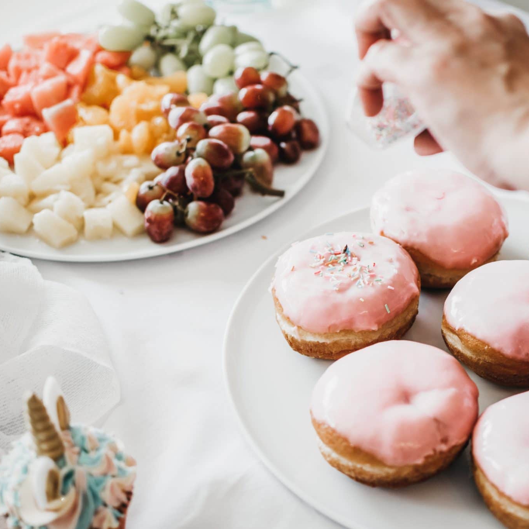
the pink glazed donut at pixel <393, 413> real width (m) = 0.08
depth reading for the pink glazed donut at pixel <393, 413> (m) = 0.46
